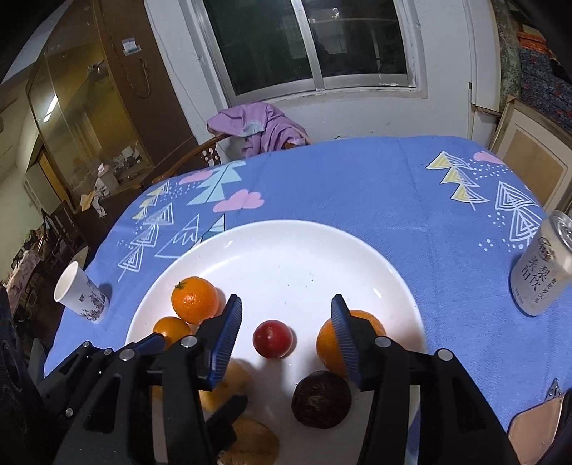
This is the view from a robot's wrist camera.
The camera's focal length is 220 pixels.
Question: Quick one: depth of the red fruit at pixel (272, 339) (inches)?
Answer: about 5.7 inches

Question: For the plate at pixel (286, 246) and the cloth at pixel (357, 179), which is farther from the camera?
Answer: the cloth

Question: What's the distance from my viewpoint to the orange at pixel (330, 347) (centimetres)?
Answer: about 12.3 centimetres

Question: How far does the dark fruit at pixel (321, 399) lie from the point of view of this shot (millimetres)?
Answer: about 110 millimetres

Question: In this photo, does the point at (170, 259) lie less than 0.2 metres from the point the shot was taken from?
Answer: no

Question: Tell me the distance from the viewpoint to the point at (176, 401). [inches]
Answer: about 1.8 inches

